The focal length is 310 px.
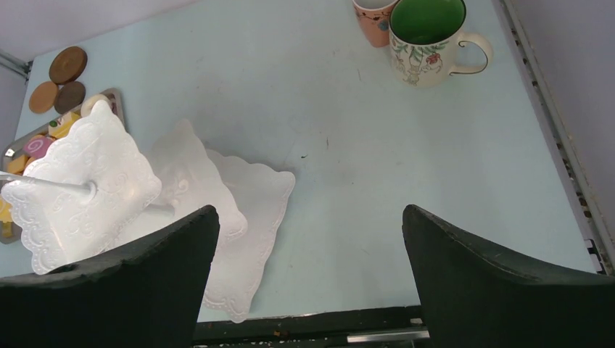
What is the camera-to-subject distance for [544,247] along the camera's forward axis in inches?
16.28

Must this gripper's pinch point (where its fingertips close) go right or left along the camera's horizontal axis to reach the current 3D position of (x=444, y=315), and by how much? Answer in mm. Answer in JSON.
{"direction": "right", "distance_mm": 45}

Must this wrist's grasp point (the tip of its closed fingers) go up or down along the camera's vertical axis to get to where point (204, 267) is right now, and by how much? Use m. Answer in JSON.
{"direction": "down", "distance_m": 0.021}

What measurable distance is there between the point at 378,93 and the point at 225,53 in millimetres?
344

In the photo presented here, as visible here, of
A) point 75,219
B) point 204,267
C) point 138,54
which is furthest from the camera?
point 138,54

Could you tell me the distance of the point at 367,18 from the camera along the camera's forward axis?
49.5 centimetres

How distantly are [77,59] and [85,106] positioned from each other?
0.190 metres

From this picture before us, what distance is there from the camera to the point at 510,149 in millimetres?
460

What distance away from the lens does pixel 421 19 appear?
0.479 metres

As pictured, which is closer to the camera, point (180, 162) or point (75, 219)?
point (75, 219)

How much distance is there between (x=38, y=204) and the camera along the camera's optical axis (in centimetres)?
32.2

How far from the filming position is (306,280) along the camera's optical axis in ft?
1.581

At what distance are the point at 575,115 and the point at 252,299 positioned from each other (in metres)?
0.568

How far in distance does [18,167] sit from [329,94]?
0.749m

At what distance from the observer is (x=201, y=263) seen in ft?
0.416

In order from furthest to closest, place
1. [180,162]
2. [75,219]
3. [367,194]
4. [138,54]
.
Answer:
[138,54]
[367,194]
[180,162]
[75,219]

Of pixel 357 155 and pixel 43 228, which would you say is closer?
pixel 43 228

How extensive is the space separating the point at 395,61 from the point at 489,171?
0.221 meters

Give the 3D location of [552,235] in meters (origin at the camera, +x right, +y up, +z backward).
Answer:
(0.326, -0.081, -0.415)

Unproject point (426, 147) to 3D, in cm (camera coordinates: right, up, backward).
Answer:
(18.3, 4.3, -49.4)

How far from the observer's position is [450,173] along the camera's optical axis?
1.549ft

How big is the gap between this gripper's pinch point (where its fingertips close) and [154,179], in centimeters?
20.0

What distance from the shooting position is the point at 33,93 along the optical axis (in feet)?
2.614

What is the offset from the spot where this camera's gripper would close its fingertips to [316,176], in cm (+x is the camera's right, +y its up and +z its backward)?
(1.1, 1.5, -37.8)

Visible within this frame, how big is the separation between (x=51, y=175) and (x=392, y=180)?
1.433 ft

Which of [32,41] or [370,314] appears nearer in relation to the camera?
[370,314]

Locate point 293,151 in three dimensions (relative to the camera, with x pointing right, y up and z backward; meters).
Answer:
(-0.030, 0.040, -0.553)
